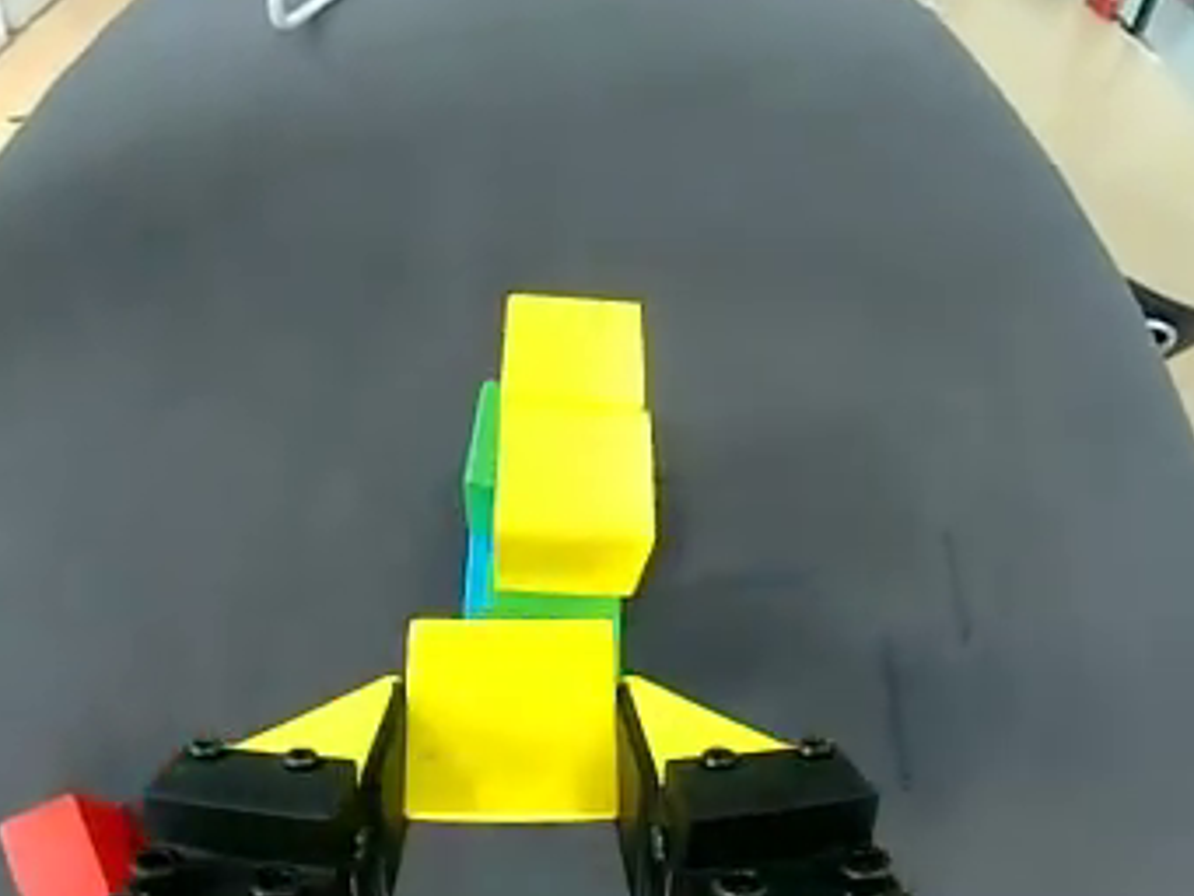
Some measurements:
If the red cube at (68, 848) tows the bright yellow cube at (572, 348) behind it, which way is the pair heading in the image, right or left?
left
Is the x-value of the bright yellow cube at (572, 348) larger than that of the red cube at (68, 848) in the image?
yes
